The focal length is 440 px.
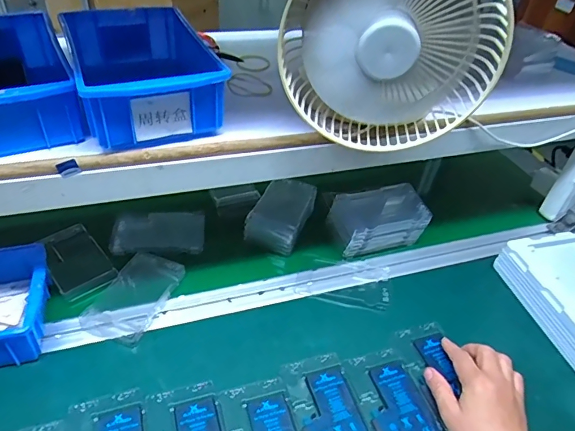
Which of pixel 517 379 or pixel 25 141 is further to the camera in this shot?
pixel 517 379

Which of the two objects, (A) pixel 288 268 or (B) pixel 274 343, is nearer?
(B) pixel 274 343

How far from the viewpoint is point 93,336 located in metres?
0.52

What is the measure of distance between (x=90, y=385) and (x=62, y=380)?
32 millimetres

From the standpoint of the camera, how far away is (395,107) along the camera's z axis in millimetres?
461

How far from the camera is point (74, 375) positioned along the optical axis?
18.59 inches

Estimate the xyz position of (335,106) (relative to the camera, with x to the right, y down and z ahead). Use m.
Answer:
(0.047, -0.108, 0.438)

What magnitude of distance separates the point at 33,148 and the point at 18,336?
0.20 metres

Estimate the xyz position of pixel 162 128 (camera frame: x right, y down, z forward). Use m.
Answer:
(-0.119, -0.083, 0.415)

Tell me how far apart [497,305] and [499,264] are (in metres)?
0.07

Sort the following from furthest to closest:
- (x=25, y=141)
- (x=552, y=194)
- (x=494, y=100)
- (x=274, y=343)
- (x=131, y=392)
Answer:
(x=552, y=194)
(x=494, y=100)
(x=274, y=343)
(x=131, y=392)
(x=25, y=141)

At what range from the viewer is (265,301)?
0.59m

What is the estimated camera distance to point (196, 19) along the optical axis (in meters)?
2.41

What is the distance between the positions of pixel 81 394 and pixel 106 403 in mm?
29

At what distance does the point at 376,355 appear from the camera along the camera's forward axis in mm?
528

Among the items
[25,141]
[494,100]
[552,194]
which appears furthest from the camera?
[552,194]

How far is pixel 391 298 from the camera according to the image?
588 millimetres

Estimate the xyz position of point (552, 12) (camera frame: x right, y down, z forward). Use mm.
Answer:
(1216, -933, 2039)

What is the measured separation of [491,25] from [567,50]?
1.233 ft

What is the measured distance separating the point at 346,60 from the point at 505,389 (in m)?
0.38

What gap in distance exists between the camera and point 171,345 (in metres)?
0.52

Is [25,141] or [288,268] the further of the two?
[288,268]

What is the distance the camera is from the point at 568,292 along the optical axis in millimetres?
577
